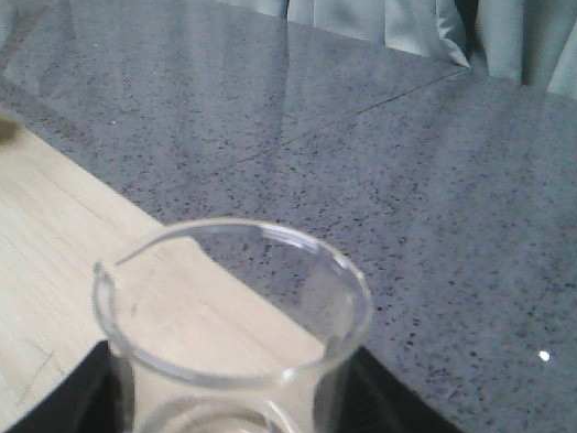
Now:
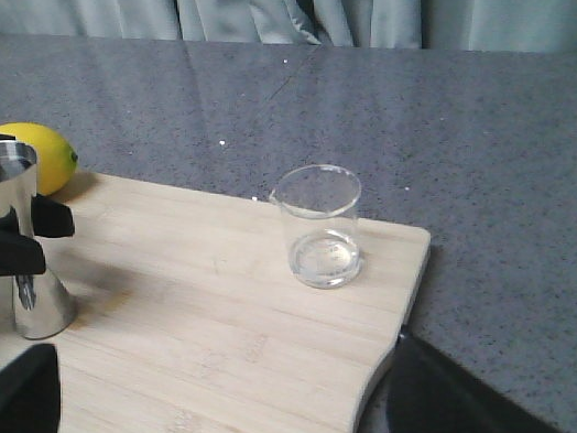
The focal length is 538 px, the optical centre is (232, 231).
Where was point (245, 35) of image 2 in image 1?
[365, 31]
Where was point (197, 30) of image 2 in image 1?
[306, 11]
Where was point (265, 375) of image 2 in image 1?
out of view
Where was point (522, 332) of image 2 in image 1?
out of view
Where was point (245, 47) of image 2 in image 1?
[357, 45]
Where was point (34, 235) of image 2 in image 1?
out of view
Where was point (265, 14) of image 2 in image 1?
[403, 6]
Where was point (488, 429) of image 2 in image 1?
on the gripper
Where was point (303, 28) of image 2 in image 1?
[450, 35]
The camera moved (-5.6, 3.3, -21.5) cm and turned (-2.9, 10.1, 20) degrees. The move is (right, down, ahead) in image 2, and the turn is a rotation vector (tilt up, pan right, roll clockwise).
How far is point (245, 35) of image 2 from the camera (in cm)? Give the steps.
In image 1: (365, 31)
Lens distortion: small
With the camera's turn undone = (365, 31) rotated by (2.9, -10.1, -20) degrees = (190, -14)
Disparity in x = 190 - 245 = -55 px
Pixels from centre = 190 - 232 = -42 px
Depth = (focal length · move right - pixels from centre · move ahead) / disparity = (538 · (-5.6) - (-42) · (-21.5)) / (-55) = (-3012.8 - 903) / (-55) = -3915.8 / (-55) = 71.2 cm
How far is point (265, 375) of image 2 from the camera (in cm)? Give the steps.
In image 1: out of view, so can't triangulate
Depth ≈ 29.1 cm
